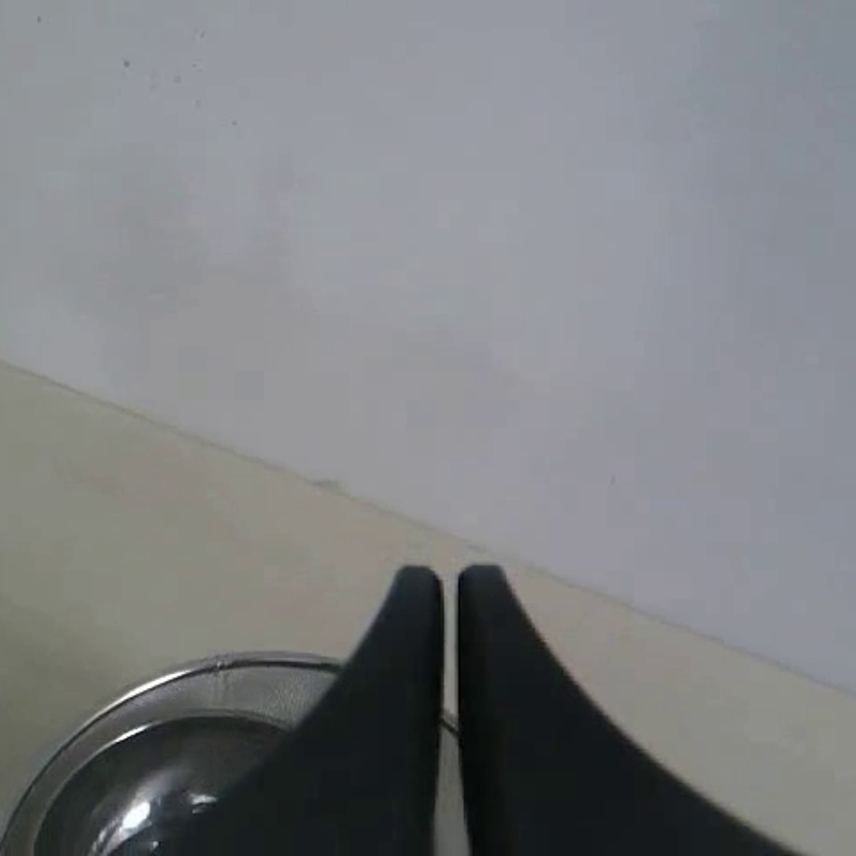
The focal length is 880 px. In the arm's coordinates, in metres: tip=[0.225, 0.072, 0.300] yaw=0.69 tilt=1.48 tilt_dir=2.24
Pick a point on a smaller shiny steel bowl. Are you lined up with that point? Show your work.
Smaller shiny steel bowl: pixel (164, 749)
Going straight down, the gripper lands: below the image
Error right in the image ≈ -0.063 m
Error up in the image ≈ 0.166 m
Image right, in the arm's axes = (cos(yaw), sin(yaw)) = (cos(0.69), sin(0.69)) = (0.771, 0.637)
Image up, in the arm's axes = (-sin(yaw), cos(yaw)) = (-0.637, 0.771)
Move = error right × image right + error up × image up = -0.063 × (0.771, 0.637) + 0.166 × (-0.637, 0.771) = (-0.154, 0.088) m
Goal = tip + move = (0.225, 0.072) + (-0.154, 0.088) = (0.071, 0.160) m
Length of the move = √((-0.154)² + 0.088²) = 0.177 m
Lined up (within 0.02 m)? 0.177 ≥ 0.02, so no
